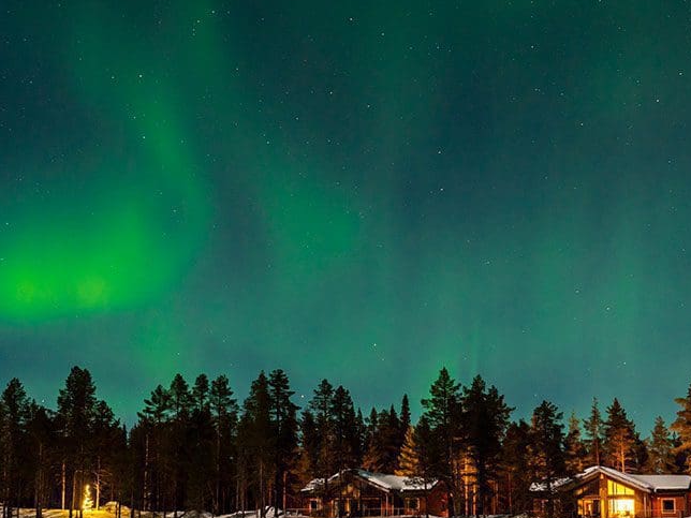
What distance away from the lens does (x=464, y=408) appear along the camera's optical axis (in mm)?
79018

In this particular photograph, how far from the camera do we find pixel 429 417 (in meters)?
76.3

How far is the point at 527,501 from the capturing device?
72031 millimetres

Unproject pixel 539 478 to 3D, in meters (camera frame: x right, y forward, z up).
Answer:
(17.15, 72.32, -19.55)

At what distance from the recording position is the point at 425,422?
251 ft

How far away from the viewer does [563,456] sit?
247ft

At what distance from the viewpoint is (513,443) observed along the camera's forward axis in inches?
2937

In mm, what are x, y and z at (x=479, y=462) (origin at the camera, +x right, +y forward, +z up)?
(13041, 79507, -19994)

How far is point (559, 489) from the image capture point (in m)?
80.7

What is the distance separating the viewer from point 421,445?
251 ft

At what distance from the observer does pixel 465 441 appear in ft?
254

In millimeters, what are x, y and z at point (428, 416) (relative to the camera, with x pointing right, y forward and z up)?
(7796, 76209, -14882)
